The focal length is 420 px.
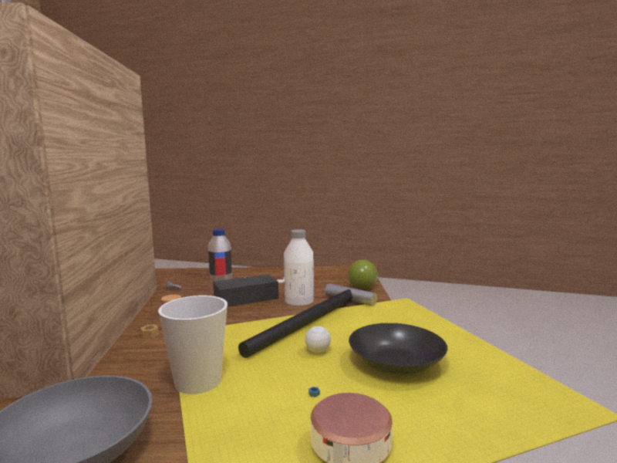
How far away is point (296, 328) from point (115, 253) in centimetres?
33.1

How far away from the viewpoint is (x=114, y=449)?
382 millimetres

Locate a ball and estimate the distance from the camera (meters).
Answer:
(362, 275), 0.909 meters

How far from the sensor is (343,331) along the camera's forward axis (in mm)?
717

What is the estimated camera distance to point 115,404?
485 millimetres

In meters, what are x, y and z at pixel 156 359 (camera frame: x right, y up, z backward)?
(-0.230, -0.194, -0.626)

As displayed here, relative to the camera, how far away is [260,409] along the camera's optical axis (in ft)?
1.639

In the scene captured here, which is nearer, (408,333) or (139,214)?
(408,333)

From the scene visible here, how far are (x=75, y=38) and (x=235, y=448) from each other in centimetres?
56.8

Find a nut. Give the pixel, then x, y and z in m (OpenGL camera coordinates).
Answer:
(149, 331), at (-0.268, -0.168, -0.698)

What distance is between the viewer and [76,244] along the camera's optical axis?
560 mm

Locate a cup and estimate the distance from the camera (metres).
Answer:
(194, 341), 0.510 metres

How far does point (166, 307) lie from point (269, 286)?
0.339 metres

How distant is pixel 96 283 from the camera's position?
2.041 ft

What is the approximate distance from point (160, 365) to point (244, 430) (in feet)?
0.691

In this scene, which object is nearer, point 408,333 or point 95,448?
point 95,448

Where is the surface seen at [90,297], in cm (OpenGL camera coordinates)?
(-31.5, -9.5, -59.9)

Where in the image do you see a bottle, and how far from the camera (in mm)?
[298,270], 834 mm

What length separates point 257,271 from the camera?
109.9 centimetres

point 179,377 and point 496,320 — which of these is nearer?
point 179,377

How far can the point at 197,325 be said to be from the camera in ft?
1.659
